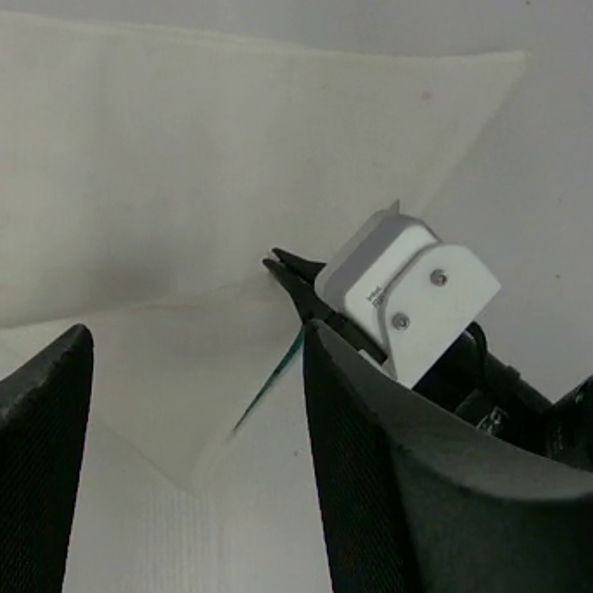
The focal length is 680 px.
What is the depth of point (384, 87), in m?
0.58
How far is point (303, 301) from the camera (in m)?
0.34
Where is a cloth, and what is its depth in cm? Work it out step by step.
Pixel: (153, 156)
Opposite edges: (225, 437), (256, 41)
Apparent size = √((256 − 225)² + (437 − 41)²) = 397 px
Real size ≈ 31.2 cm
Distance = focal length × real size / apparent size = 680 × 31.2 / 397 = 53.4 cm
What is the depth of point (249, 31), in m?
0.55
